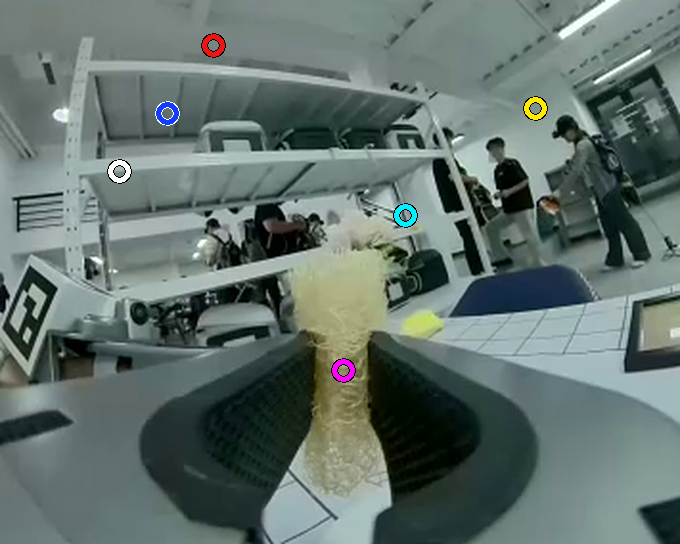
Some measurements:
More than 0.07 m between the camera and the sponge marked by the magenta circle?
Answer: yes
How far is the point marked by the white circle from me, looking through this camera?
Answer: approx. 0.76 m
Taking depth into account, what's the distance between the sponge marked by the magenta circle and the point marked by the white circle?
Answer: approx. 1.02 m
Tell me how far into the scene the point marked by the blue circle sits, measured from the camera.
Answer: approx. 1.14 m
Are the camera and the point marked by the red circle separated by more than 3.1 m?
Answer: no
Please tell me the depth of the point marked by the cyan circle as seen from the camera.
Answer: approx. 2.21 m
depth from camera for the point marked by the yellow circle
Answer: approx. 3.60 m
